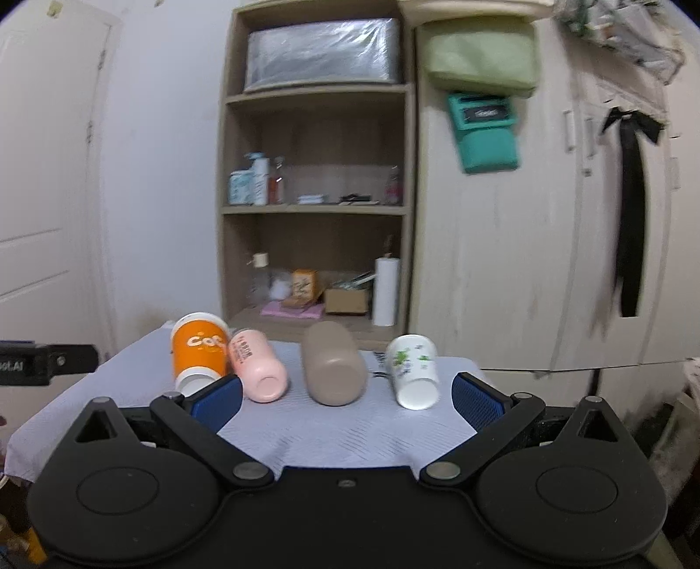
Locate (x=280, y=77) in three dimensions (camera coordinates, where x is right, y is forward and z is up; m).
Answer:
(-0.162, 0.626, 0.534)

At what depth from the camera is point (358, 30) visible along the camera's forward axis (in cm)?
56.8

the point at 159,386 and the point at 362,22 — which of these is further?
the point at 362,22

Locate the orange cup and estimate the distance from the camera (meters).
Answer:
(199,350), 0.356 meters

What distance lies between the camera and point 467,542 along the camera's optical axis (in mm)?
37

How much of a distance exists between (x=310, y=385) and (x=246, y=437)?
0.096m

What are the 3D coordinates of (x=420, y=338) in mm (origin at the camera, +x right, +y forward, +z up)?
(93, 412, -46)

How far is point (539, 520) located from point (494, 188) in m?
0.687

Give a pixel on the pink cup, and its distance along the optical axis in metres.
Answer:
(258, 372), 0.351 metres

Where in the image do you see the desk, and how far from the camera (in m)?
[332,433], 0.325 m

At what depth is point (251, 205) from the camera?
30.16 inches

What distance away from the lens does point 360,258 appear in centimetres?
101.9

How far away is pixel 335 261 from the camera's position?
40.71 inches

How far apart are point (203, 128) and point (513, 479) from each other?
1.344 m

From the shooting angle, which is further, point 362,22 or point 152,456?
point 362,22

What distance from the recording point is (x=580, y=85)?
486mm

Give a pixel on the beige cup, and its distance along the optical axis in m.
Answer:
(334,370), 0.354 m

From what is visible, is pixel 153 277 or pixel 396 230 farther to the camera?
pixel 153 277

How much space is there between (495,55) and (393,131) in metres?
0.478

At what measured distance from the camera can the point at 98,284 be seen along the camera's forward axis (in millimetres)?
1165

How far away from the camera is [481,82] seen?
0.467 meters
